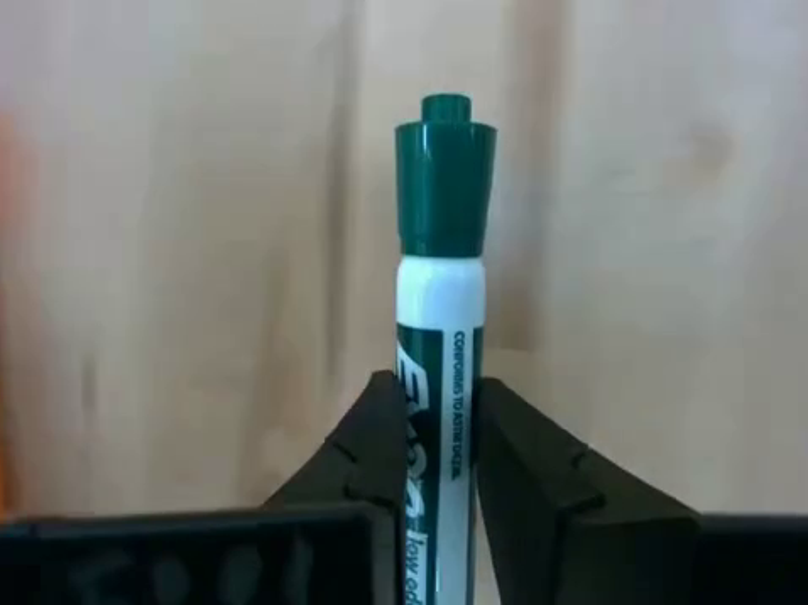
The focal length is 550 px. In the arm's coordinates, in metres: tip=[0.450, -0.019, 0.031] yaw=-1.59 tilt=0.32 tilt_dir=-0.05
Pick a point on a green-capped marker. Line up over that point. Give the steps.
Green-capped marker: at (440, 301)
Where the gripper would land: (447, 401)
Gap right in the picture ≈ -0.003 m
Gap up in the picture ≈ 0.020 m
Picture right, in the arm's axes = (cos(yaw), sin(yaw)) = (cos(-1.59), sin(-1.59)) = (-0.019, -1.000)
Picture up, in the arm's axes = (-sin(yaw), cos(yaw)) = (1.000, -0.019)
Move = gap right × picture right + gap up × picture up = -0.003 × (-0.019, -1.000) + 0.020 × (1.000, -0.019) = (0.020, 0.003) m
Goal = tip + move = (0.450, -0.019) + (0.020, 0.003) = (0.470, -0.016) m
Distance to move = √(0.020² + 0.003²) = 0.02022 m
Lined up already (within 0.02 m)? 0.02022 ≥ 0.02, so no
